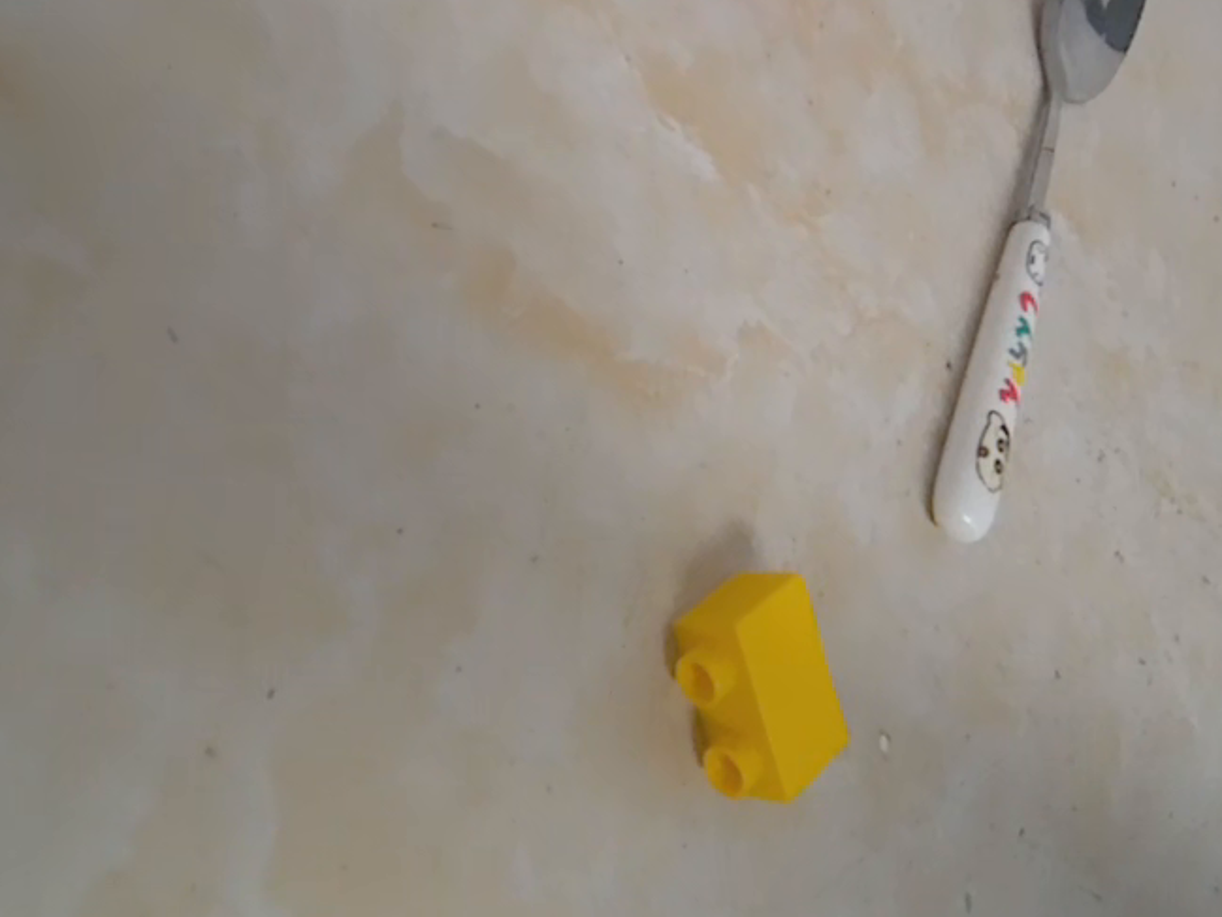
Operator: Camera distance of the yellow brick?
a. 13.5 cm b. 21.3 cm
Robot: b. 21.3 cm
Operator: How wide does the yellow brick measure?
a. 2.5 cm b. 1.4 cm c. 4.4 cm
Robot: a. 2.5 cm
